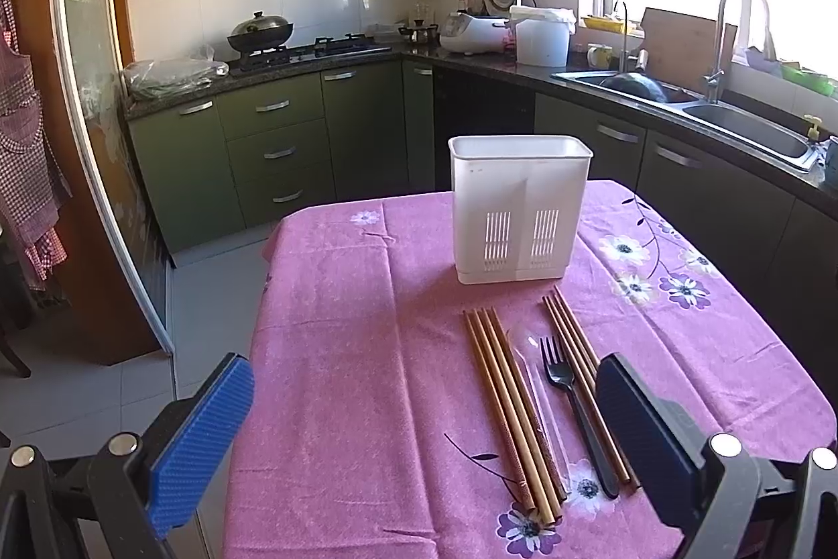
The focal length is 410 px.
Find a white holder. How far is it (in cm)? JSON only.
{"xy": [521, 207], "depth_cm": 41.5}
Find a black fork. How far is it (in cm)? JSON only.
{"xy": [574, 409], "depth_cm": 32.0}
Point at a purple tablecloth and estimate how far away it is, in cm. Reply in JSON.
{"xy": [373, 341], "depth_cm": 40.2}
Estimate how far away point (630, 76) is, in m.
1.085
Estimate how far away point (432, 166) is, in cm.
189.3
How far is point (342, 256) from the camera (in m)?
0.529
